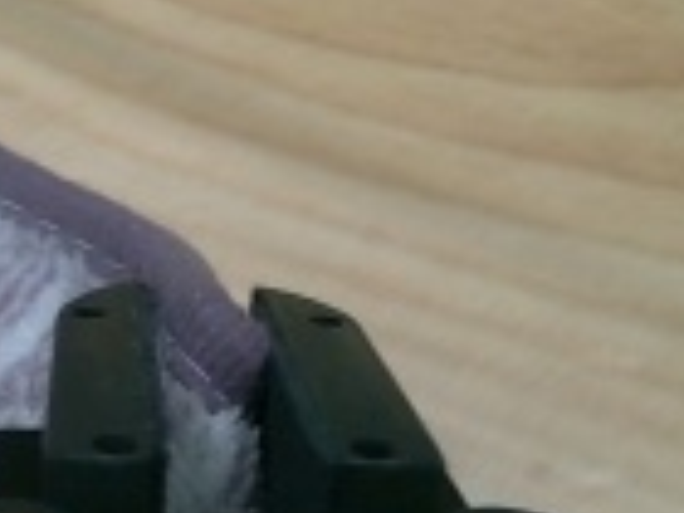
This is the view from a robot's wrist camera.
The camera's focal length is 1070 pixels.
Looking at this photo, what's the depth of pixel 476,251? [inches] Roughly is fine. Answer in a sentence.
The distance between the lens and pixel 476,251 is 5 inches.
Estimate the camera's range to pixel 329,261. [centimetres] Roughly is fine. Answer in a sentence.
Pixel 329,261 is at a depth of 13 centimetres.
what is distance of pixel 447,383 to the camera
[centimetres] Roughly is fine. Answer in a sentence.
Seen from the camera, pixel 447,383 lies at a depth of 13 centimetres.
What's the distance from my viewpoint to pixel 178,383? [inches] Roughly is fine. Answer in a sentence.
Pixel 178,383 is at a depth of 4 inches.
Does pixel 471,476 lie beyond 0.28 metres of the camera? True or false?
False
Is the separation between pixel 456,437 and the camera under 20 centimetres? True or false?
True
